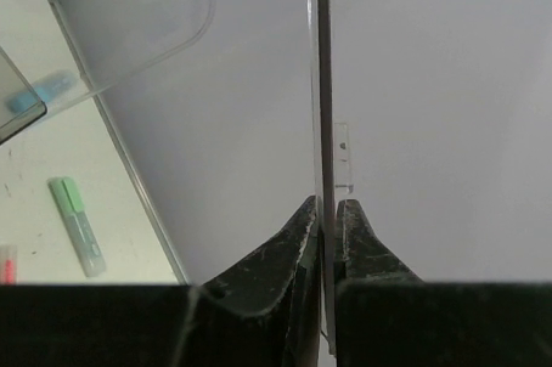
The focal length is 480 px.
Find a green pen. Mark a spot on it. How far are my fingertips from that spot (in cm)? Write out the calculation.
Where the fingertips would meet: pixel (332, 209), depth ≈ 14.9 cm
Green pen: pixel (65, 192), depth ≈ 53.3 cm
Forward = object depth − fingertip depth = 53.3 − 14.9 = 38.4 cm
Right of the fingertips ≈ -31.5 cm
Down from the fingertips ≈ 2.5 cm
Straight-line distance = √(forward² + right² + down²) = √(38.4² + (-31.5)² + 2.5²) = 49.7 cm
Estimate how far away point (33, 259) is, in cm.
47.6
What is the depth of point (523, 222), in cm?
65.9
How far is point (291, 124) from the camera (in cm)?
69.5
